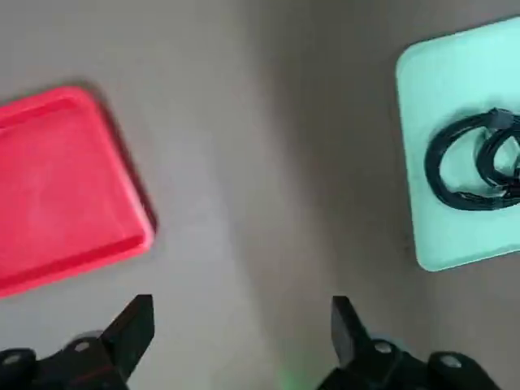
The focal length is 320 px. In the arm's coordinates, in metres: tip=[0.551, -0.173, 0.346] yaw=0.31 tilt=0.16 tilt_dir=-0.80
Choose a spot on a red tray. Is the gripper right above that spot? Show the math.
Red tray: at (75, 218)
Where the gripper would land: (243, 173)
Error right in the image ~ -0.264 m
Error up in the image ~ -0.067 m
Image right, in the arm's axes = (cos(yaw), sin(yaw)) = (cos(0.31), sin(0.31)) = (0.952, 0.305)
Image up, in the arm's axes = (-sin(yaw), cos(yaw)) = (-0.305, 0.952)
Move = error right * image right + error up * image up = -0.264 * (0.952, 0.305) + (-0.067) * (-0.305, 0.952) = (-0.231, -0.144) m
New position = tip + move = (0.551, -0.173) + (-0.231, -0.144) = (0.320, -0.317) m
Length of the move = sqrt((-0.231)**2 + (-0.144)**2) = 0.272 m
Lined up (within 0.02 m)? 0.272 >= 0.02, so no
